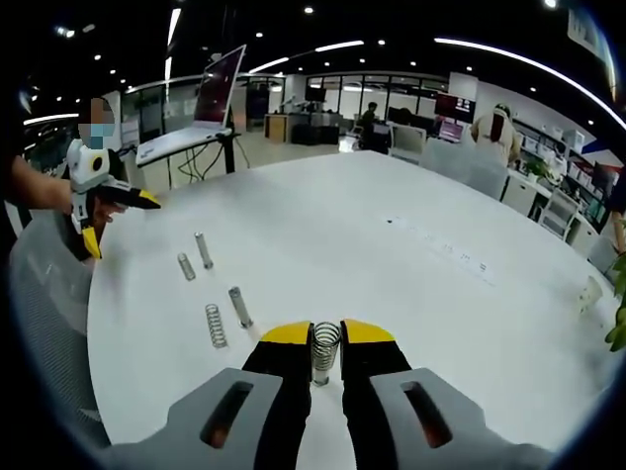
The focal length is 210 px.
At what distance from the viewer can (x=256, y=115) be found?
214.32 inches

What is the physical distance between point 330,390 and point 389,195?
1.624 ft

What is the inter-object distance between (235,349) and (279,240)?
198mm

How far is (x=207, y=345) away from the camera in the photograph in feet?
0.603

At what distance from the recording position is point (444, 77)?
351.8 cm

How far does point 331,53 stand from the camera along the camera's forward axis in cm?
417.2

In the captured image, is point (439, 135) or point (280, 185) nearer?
point (280, 185)

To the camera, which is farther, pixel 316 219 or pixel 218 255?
pixel 316 219

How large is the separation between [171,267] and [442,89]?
6365mm

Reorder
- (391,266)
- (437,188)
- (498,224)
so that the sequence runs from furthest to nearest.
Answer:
(437,188) > (498,224) > (391,266)

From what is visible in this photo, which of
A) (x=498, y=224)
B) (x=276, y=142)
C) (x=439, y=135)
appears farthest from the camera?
(x=276, y=142)

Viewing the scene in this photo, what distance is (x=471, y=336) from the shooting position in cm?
18.9

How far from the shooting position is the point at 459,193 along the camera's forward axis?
24.67 inches

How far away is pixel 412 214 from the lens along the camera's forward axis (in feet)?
1.487

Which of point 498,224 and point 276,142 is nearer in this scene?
point 498,224

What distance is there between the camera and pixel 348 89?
5.162m

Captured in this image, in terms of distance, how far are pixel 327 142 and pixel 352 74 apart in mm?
2555

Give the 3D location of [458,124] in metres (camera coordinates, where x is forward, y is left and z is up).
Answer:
(2.228, -2.134, 1.633)

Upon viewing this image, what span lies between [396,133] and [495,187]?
1.825 metres

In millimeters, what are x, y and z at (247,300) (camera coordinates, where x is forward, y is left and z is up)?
(243, 81, -81)

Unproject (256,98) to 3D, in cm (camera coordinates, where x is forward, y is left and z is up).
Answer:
(518.5, 172.5, 407.8)

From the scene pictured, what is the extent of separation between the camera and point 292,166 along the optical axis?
2.323ft

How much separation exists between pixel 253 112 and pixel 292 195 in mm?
6279
